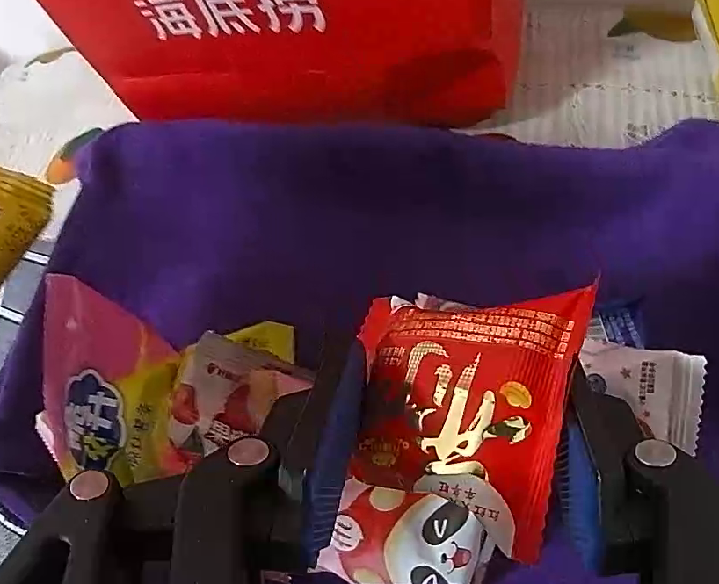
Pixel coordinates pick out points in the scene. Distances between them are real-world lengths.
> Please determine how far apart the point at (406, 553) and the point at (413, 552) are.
0.002 metres or so.
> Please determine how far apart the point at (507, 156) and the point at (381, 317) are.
0.109 metres or so.
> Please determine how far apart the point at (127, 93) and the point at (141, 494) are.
0.265 metres or so.
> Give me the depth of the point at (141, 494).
0.081 metres.
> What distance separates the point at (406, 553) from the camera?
About 0.144 metres.
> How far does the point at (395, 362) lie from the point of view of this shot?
Somewhere near 0.112 metres.
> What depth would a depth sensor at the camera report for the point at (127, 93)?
About 0.280 metres from the camera.
